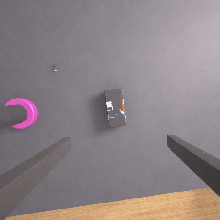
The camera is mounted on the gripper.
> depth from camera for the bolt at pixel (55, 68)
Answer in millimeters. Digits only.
416
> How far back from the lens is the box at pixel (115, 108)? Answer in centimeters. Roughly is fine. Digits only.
38
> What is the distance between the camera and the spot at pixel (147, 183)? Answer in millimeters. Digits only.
455
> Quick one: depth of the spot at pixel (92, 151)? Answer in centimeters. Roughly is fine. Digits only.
45
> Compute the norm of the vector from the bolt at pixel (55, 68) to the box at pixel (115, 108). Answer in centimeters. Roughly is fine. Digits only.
21
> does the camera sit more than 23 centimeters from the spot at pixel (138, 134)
yes
